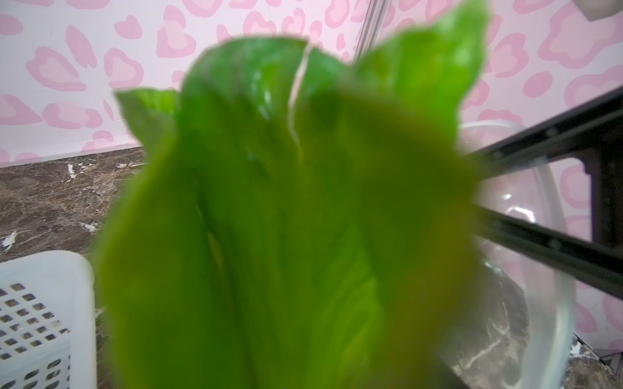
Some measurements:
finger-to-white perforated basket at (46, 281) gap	24.6 centimetres.
